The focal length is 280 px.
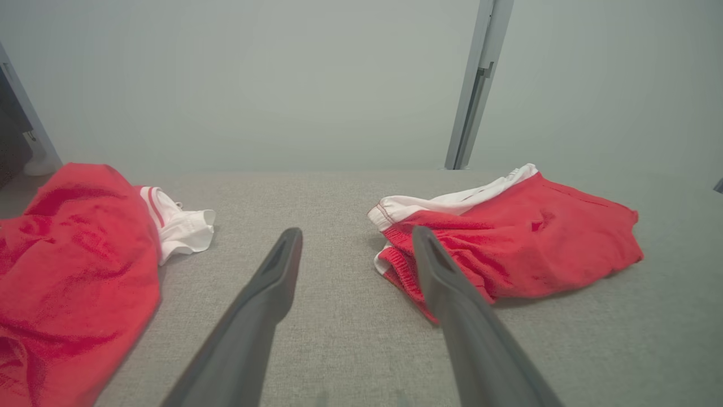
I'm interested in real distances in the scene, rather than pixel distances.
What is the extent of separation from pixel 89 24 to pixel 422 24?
64.2cm

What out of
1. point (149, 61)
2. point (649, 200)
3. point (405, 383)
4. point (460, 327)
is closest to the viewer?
point (460, 327)

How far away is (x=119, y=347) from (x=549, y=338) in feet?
0.99

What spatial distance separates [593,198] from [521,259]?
0.23 meters

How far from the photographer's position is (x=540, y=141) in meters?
0.74

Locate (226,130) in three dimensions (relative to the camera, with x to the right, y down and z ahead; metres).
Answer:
(-0.309, -0.197, 0.625)

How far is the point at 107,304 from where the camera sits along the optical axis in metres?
0.20

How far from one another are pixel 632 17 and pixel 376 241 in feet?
2.68

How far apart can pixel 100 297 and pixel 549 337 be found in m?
0.33

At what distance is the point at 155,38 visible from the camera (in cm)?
51.0

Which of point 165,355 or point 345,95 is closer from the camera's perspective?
point 165,355

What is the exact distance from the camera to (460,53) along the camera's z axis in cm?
59.7

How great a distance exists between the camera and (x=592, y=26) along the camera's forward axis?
0.58 meters

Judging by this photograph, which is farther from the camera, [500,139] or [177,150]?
[500,139]

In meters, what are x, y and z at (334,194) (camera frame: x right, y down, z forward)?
(-0.035, -0.028, 0.359)

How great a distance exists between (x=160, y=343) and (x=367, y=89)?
587 millimetres

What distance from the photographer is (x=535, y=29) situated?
23.00 inches

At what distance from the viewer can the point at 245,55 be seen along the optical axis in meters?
0.55

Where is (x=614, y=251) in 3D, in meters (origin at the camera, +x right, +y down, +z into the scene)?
(0.231, 0.032, 0.245)

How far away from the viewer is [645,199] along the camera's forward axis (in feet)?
1.27

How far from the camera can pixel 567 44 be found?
23.78 inches

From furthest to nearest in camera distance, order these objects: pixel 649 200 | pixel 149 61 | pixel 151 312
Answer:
1. pixel 149 61
2. pixel 649 200
3. pixel 151 312

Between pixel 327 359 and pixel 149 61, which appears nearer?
pixel 327 359
